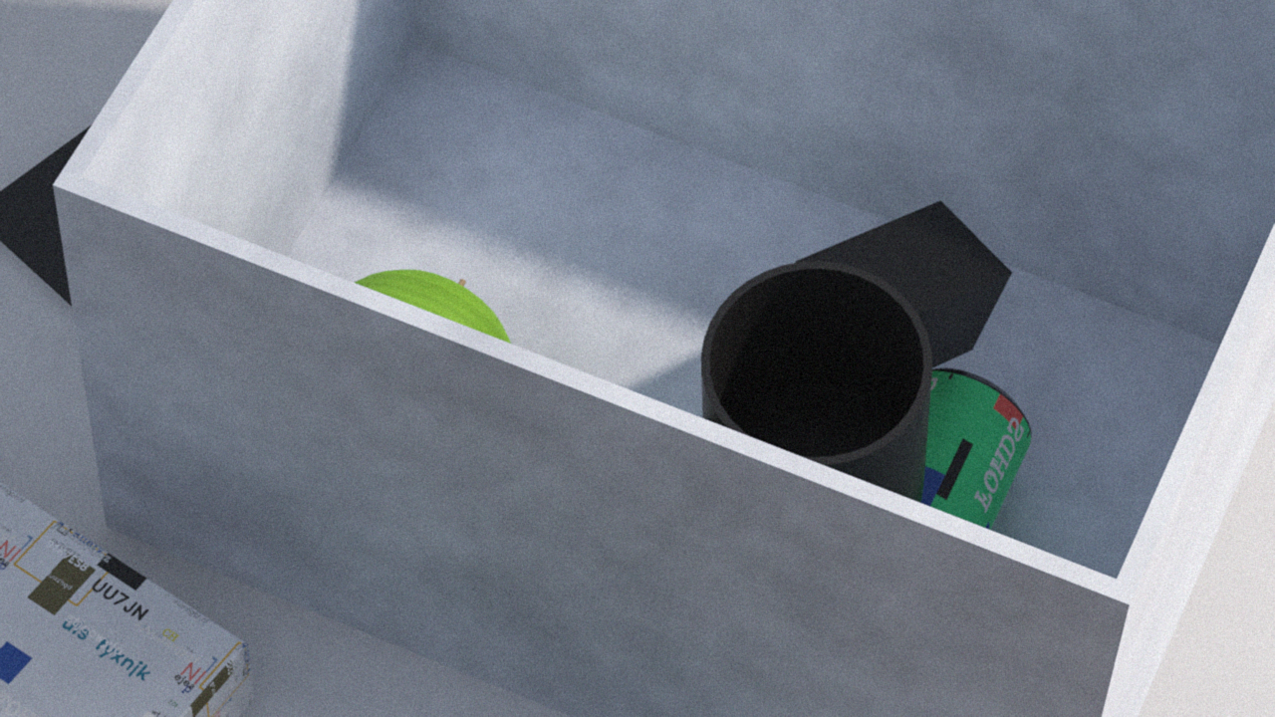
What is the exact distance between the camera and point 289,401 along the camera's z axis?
142.7cm

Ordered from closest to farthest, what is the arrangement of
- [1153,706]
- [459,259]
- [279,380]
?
[279,380], [1153,706], [459,259]

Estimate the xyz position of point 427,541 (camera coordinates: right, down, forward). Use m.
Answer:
(-0.074, 0.064, 1.464)

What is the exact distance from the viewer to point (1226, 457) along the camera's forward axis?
1.474 m

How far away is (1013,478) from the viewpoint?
5.085 feet

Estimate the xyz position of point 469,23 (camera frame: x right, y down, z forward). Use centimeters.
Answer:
(-6.7, -13.4, 166.1)

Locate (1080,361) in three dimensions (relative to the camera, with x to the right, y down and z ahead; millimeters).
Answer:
(171, 1, 1611)

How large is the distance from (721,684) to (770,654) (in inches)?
1.48

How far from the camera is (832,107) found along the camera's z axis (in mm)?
1602

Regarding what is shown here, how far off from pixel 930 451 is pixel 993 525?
0.197ft

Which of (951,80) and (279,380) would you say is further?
(951,80)

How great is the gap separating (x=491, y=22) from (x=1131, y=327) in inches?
11.01

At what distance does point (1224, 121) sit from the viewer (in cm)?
150.9

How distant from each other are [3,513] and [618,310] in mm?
257

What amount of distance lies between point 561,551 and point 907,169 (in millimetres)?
266

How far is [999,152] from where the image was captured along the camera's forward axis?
1.580 meters

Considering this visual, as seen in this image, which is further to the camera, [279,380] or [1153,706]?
[1153,706]

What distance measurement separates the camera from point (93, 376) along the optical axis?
57.98 inches

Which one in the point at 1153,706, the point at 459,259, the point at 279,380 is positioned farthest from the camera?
the point at 459,259

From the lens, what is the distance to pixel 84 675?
1.479 metres

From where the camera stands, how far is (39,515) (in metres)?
1.515

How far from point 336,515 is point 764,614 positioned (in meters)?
0.170

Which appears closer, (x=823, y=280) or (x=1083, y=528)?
(x=823, y=280)
